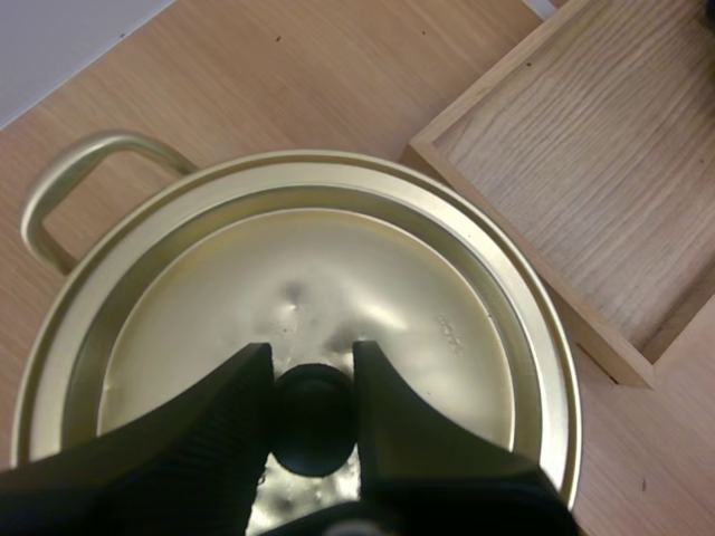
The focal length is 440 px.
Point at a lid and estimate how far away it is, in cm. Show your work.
Pixel: (304, 251)
Endpoints: (58, 299), (564, 336)
Size in the image = √((564 − 58)² + (336 − 299)²) = 507 px
True size ≈ 16.0 cm
Distance = focal length × true size ÷ size in the image = 440 × 16.0 ÷ 507 = 13.9 cm
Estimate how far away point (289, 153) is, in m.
0.144
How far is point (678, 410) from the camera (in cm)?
21.8
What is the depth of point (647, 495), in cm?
21.0
